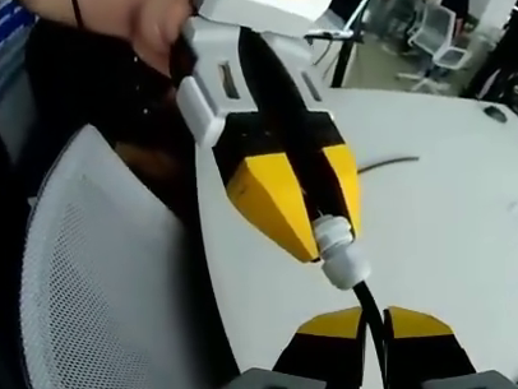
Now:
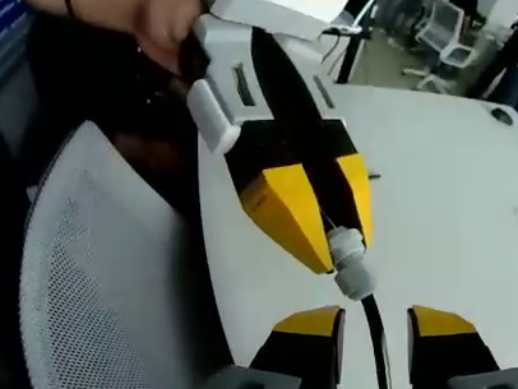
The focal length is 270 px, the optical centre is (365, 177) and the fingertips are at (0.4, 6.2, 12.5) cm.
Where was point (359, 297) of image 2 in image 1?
[348, 285]
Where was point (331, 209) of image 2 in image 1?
[316, 198]
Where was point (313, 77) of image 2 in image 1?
[300, 73]
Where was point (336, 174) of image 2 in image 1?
[321, 163]
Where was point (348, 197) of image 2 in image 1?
[335, 185]
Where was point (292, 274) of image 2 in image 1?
[292, 274]
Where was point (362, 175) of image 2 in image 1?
[350, 166]
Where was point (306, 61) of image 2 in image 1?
[294, 58]
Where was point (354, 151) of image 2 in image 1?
[340, 141]
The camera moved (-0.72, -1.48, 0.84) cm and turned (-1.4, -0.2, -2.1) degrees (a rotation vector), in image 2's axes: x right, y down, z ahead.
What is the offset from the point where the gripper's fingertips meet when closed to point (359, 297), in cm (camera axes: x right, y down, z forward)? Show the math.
Same point in image 1: (348, 285)
Lens distortion: too large to triangulate
Depth by eye: about 11.4 cm
Right of the camera: about -0.3 cm
Down from the camera: about 5.4 cm
Offset = (right, down, depth) - fingertips = (-0.3, 5.4, 11.4) - (0.4, 6.2, 12.5) = (-0.7, -0.8, -1.1) cm
Would closing now pinch that exact spot? yes
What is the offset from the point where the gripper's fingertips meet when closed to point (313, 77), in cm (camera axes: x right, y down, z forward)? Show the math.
Same point in image 1: (300, 73)
Lens distortion: too large to triangulate
Depth by eye: about 15.0 cm
Right of the camera: about -3.1 cm
Down from the camera: about -6.0 cm
Offset = (right, down, depth) - fingertips = (-3.1, -6.0, 15.0) - (0.4, 6.2, 12.5) = (-3.5, -12.2, 2.5) cm
Would closing now pinch that exact spot? no
